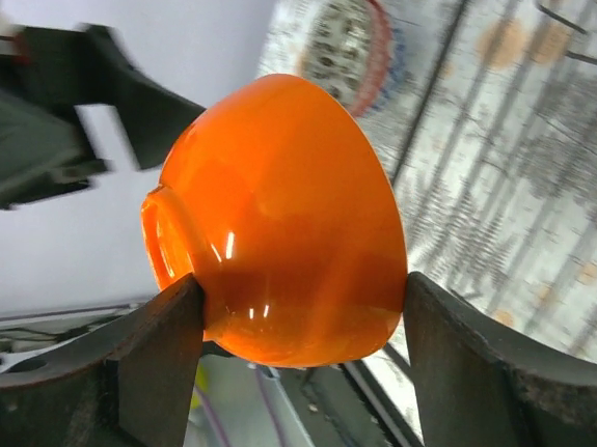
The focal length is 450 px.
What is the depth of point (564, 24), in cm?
31.6
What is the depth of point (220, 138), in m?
0.145
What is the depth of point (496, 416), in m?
0.072
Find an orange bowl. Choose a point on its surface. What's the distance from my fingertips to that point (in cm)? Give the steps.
Where the fingertips would meet: at (305, 278), depth ≈ 14.9 cm
Orange bowl: at (271, 218), depth ≈ 13.0 cm
Ahead = object depth - fingertip depth = 13.0 - 14.9 = -1.9 cm
Right of the fingertips ≈ -1.0 cm
Down from the fingertips ≈ -2.0 cm
Distance = √(ahead² + right² + down²) = √((-1.9)² + (-1.0)² + (-2.0)²) = 2.9 cm
